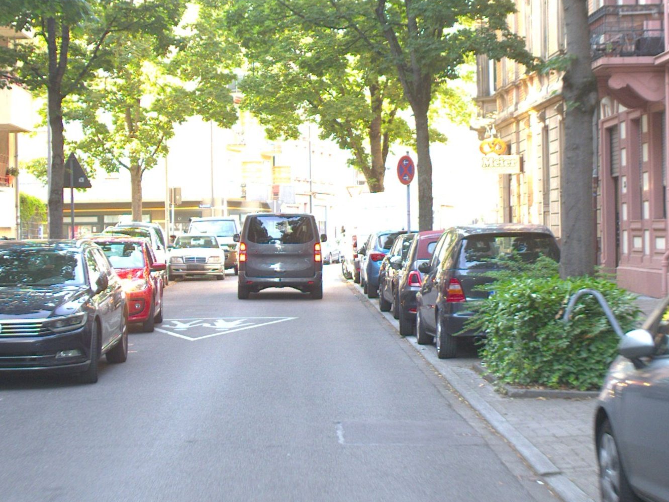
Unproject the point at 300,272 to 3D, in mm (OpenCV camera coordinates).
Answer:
(-712, 459, 36676)

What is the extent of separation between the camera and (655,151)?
32532mm

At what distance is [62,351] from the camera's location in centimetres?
1698

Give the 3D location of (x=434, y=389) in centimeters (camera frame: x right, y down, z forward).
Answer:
(101, 139, 1743)

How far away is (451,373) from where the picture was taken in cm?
1925

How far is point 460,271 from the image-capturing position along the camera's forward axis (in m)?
20.5

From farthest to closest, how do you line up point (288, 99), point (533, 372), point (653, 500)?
point (288, 99) → point (533, 372) → point (653, 500)

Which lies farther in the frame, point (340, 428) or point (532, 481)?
point (340, 428)

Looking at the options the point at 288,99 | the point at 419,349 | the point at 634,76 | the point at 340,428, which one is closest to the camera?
the point at 340,428

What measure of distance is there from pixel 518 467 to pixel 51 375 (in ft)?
21.5

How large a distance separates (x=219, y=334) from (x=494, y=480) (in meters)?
14.9

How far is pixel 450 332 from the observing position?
2041 centimetres

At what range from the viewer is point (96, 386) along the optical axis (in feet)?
57.8

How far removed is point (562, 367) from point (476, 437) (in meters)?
2.60

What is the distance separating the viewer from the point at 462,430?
45.2 feet

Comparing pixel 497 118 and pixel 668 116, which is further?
pixel 497 118

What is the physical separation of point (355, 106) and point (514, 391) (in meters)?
35.0

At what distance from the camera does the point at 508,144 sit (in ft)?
157

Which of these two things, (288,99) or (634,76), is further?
(288,99)

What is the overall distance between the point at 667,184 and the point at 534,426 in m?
17.8

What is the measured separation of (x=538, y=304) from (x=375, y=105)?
113ft

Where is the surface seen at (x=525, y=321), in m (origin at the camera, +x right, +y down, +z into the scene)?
(1.84, 0.67, 16.62)

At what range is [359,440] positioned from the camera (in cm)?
1316
